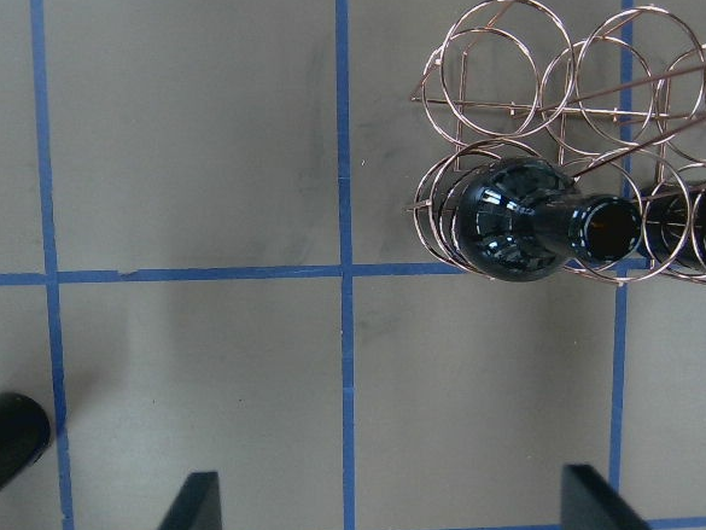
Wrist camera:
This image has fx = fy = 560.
Comparing how far the point at (216,514) and the basket at (536,57) are from the camera, the nearer is the point at (216,514).
Comparing how far the point at (473,254) and the point at (613,342) are from the camera, the nearer is the point at (473,254).
The segment joining the basket at (536,57) and the point at (153,516) has a length of 20.1 inches.
The real-world distance between the point at (336,267) and the point at (340,417) is approximately 5.1 inches.
The distance from the camera to the point at (562,116) is 18.4 inches.
The camera is separated from the point at (340,417) by 19.0 inches.
Measured in 3D, the distance from the point at (613,342) to the point at (473,254) is 9.7 inches.
Seen from the camera, the point at (336,267) lies at a depth of 18.5 inches.
